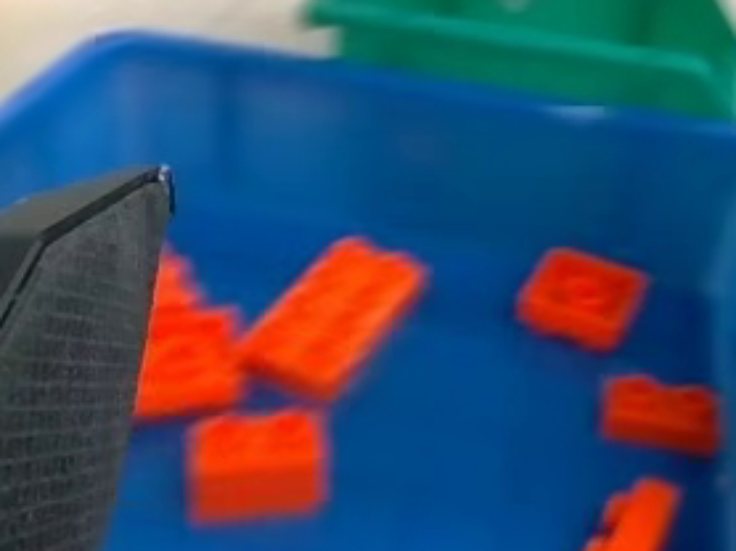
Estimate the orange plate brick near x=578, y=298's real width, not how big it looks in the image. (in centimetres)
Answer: 3.5
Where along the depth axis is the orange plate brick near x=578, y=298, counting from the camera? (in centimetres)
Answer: 32.7
